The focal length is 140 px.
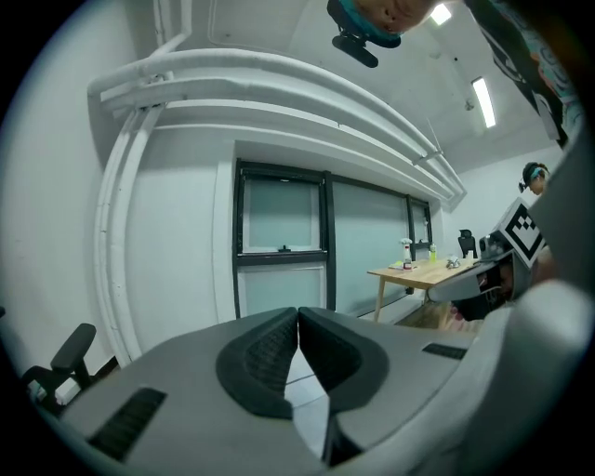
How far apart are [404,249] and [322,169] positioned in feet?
3.573

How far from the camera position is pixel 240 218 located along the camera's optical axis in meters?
1.112

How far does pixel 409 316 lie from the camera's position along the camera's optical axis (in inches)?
53.24

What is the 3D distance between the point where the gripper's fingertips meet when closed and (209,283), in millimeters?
884

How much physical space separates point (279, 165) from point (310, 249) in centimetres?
88.6

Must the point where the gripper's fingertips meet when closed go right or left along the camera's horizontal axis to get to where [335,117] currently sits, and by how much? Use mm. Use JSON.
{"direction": "right", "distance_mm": 289}

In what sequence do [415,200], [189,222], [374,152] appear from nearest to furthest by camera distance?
[189,222] → [374,152] → [415,200]

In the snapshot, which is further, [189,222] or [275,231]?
[275,231]

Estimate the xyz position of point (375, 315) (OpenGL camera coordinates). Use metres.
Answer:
(0.755, -0.774, -1.135)

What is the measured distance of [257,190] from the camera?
123.5 cm

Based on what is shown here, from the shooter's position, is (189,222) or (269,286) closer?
(189,222)

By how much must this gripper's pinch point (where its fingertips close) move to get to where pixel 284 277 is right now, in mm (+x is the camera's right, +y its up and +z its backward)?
(-114, -340, -1154)

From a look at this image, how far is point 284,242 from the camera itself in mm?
1302

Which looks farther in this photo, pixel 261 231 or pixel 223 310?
pixel 261 231

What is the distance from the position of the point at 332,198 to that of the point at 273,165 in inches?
26.15

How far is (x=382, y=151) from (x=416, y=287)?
1.402 m

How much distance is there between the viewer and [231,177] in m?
0.866

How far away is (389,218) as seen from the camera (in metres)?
1.808

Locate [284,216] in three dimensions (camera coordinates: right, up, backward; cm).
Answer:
(-11.7, 18.0, -131.2)

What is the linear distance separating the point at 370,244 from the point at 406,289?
126.8 cm

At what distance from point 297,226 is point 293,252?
261 mm

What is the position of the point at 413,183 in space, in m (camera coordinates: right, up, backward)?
(1.728, 0.764, -1.654)

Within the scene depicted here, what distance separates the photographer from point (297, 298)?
129.6 cm

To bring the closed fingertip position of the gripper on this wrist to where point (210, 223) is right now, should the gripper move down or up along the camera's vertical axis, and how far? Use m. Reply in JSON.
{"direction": "up", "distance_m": 0.125}

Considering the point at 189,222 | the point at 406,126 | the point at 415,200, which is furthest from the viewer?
the point at 415,200

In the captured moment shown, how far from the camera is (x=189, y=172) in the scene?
756 mm

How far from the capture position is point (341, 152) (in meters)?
1.187
